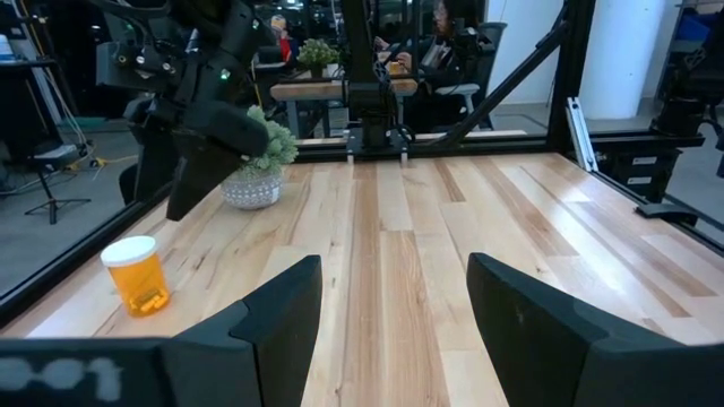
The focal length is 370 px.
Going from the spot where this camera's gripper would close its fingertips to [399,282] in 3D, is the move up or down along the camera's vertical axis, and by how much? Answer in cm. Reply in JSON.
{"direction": "down", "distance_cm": 5.9}

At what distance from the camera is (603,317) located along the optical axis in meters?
0.067

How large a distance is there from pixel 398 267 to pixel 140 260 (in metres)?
0.254

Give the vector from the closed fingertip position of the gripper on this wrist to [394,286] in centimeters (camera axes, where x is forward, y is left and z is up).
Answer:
(26.6, -2.0, -6.2)

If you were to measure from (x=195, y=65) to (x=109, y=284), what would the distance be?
26.4cm

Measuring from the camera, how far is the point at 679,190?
2.523m

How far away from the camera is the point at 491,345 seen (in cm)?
9.1

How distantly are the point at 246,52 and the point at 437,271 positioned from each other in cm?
29.1

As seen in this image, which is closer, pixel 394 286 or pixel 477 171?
pixel 394 286

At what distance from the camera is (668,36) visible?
3.468 metres

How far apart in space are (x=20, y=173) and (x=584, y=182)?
4.541 m

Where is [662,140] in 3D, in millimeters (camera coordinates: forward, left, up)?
(714, -587, 131)

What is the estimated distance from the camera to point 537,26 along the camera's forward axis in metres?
3.478

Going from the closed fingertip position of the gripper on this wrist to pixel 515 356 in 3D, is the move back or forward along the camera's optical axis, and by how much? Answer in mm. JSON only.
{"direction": "back", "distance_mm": 30}

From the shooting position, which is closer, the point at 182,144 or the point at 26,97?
the point at 182,144

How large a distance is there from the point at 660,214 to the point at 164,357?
59.5cm

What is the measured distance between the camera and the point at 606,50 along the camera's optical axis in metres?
3.292

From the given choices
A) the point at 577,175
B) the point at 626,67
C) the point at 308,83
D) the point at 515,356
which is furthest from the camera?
the point at 626,67

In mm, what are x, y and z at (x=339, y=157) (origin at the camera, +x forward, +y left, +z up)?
(759, 50, 102)

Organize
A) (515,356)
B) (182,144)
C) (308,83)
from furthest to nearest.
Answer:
(308,83)
(182,144)
(515,356)

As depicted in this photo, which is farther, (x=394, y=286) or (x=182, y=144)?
(x=394, y=286)

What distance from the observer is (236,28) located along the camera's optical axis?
1.090ft

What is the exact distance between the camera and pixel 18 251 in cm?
225.9

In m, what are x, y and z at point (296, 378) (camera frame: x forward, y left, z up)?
(0.082, 0.015, -0.039)

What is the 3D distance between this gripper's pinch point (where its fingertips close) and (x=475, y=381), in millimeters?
206

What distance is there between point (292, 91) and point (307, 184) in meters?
1.508

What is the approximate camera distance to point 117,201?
114.93 inches
